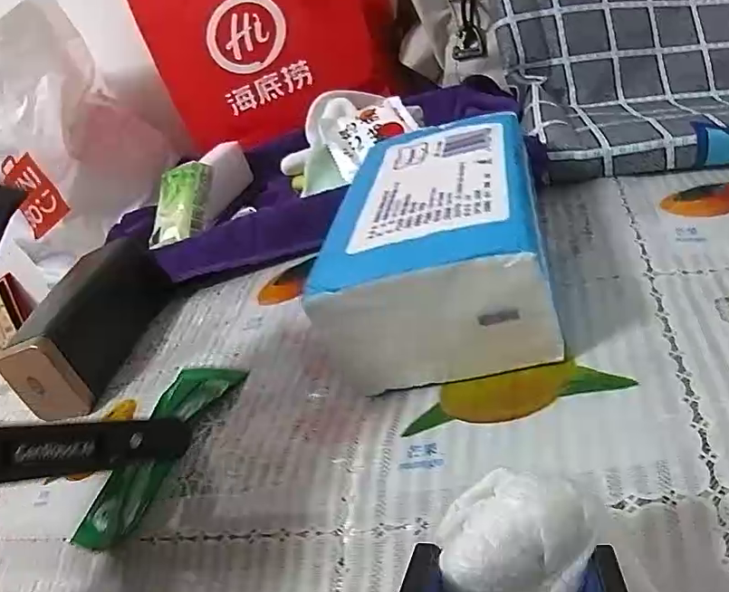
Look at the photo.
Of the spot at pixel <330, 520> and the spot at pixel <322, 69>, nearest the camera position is the spot at pixel <330, 520>.
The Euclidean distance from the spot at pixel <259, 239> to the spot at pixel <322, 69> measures 232 mm.
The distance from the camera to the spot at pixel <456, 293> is 197 mm.
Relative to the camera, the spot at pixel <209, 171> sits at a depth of 470 mm.
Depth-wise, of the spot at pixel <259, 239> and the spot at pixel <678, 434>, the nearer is the spot at pixel <678, 434>.
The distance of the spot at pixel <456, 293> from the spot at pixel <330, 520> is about 92 mm.
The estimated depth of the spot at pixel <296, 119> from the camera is 553 mm.
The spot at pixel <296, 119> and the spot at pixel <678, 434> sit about 489 mm from each other.
